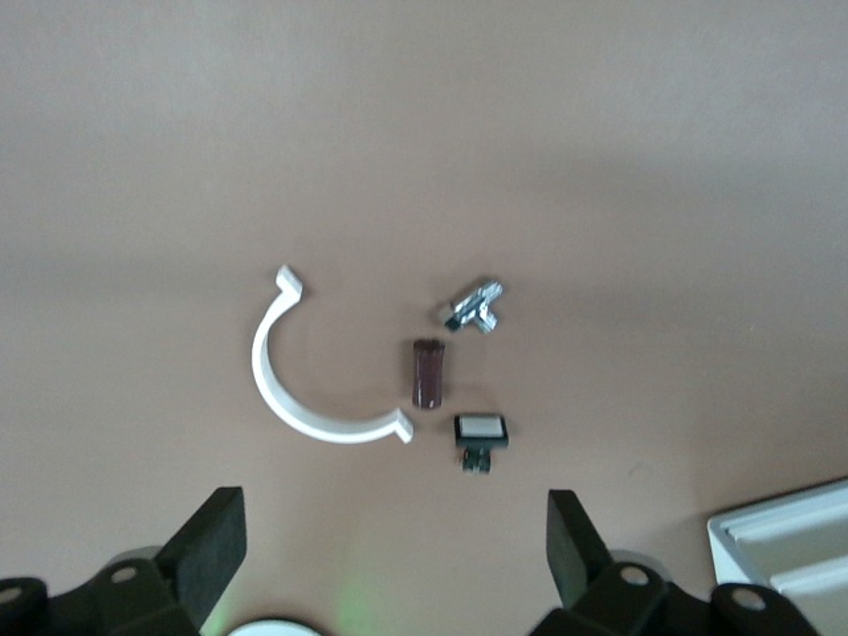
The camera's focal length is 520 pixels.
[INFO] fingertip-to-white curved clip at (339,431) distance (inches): 13.7
